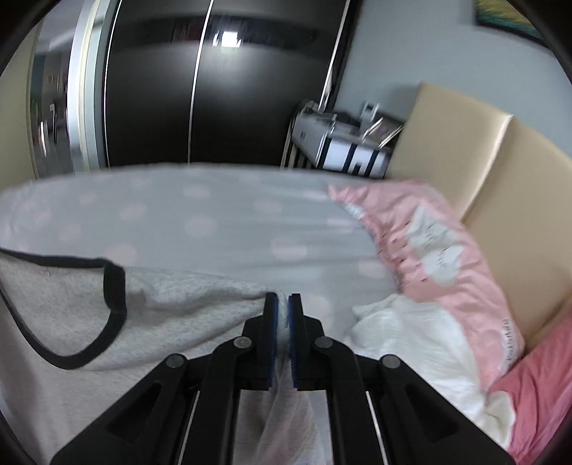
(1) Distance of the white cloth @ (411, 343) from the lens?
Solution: The depth is 241mm.
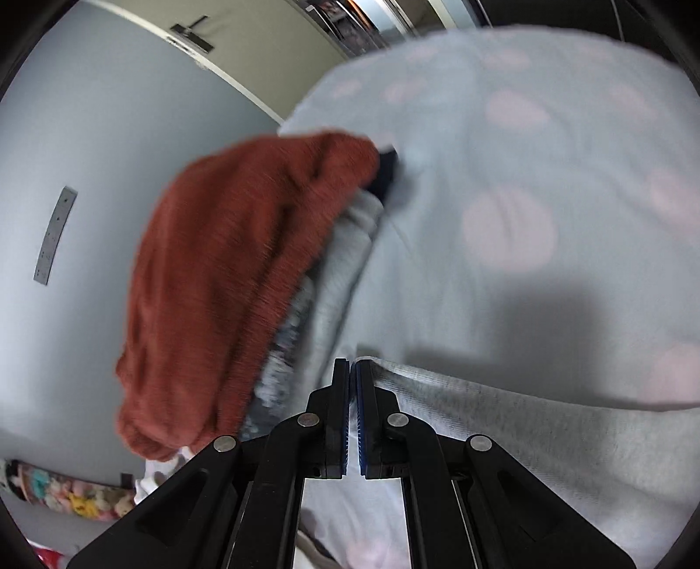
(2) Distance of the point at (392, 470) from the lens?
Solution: The depth is 62mm.
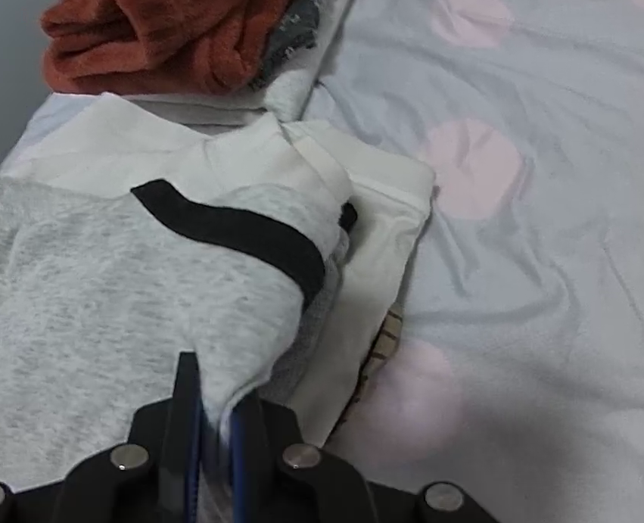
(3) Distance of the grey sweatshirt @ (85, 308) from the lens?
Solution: The depth is 129mm.
